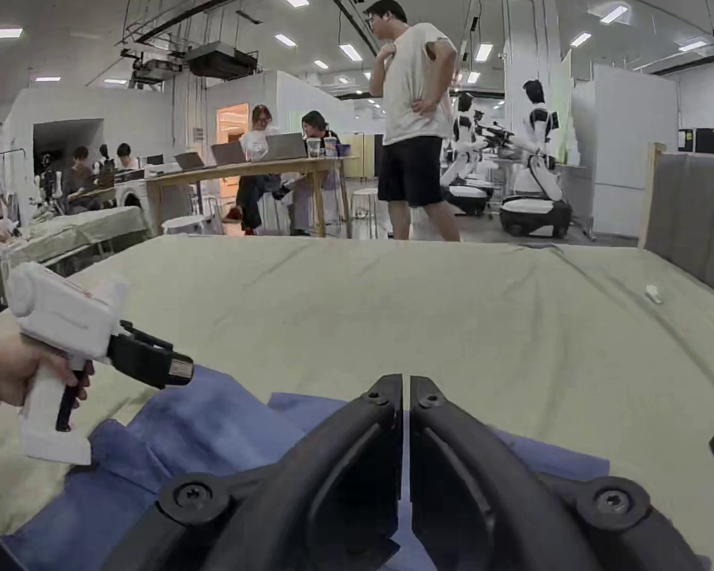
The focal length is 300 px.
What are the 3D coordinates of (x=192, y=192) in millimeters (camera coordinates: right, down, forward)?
(-1703, -872, 2648)

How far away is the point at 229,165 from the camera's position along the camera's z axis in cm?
185.5

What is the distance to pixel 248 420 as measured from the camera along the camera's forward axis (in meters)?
0.29

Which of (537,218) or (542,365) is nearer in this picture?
(542,365)

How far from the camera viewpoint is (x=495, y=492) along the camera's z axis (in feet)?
0.17

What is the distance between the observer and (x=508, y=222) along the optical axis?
8.043 feet

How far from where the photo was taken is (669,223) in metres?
0.52

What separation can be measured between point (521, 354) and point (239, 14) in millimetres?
8059

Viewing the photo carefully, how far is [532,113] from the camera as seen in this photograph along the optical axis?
196.6 cm

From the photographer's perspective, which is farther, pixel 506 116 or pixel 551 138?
pixel 506 116

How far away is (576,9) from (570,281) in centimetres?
718.5

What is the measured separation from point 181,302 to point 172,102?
26.169ft

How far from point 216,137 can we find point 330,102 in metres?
3.24

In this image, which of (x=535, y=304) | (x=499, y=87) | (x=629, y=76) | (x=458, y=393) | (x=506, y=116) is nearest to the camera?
(x=458, y=393)

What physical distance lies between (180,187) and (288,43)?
233.14 inches

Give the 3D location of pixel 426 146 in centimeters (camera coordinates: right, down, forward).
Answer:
(35.3, -73.5, 140.8)

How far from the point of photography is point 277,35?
5.41 m

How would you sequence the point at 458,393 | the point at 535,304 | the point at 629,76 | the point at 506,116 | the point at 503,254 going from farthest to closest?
the point at 506,116 > the point at 629,76 > the point at 503,254 > the point at 535,304 > the point at 458,393

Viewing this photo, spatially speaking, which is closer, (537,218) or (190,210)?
(537,218)

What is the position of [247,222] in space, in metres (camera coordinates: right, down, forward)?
(-1.033, -0.550, 2.615)

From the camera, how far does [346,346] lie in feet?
1.40

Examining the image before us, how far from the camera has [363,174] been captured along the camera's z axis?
7294 mm

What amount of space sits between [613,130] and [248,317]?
311.9cm
